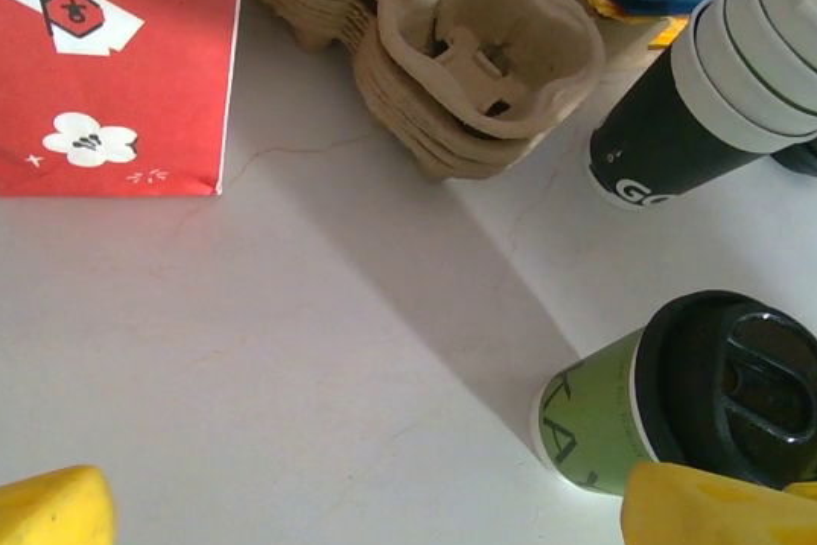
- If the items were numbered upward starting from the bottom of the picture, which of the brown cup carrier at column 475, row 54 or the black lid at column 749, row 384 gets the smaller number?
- the black lid
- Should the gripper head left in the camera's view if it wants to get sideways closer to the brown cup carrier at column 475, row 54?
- no
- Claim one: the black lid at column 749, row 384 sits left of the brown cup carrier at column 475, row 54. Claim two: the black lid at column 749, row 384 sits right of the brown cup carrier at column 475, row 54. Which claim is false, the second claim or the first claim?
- the first claim
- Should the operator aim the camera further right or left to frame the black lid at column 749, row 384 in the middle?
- right
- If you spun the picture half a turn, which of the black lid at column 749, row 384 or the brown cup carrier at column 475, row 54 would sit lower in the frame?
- the brown cup carrier
